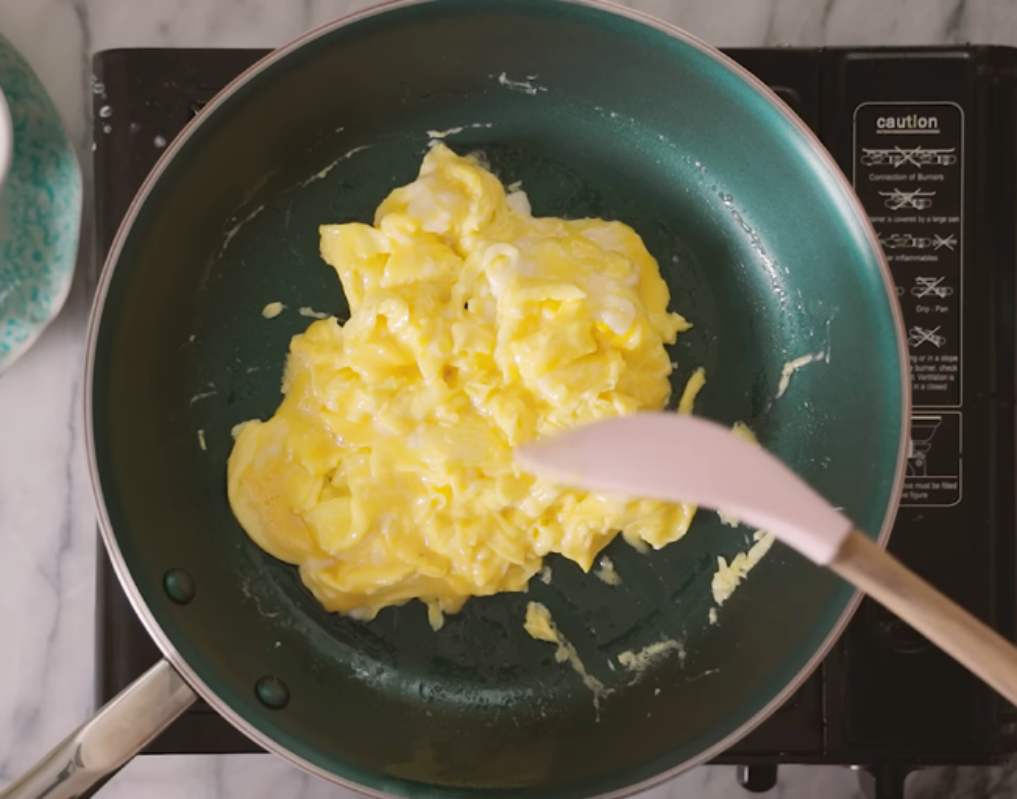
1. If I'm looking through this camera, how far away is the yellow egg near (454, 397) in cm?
approx. 48.1 centimeters
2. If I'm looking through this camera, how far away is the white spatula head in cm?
approx. 37.1 centimeters
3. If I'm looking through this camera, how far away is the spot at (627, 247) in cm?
approx. 49.3 centimeters
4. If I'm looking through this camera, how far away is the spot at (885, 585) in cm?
approx. 37.1 centimeters
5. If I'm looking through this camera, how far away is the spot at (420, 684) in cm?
approx. 49.1 centimeters
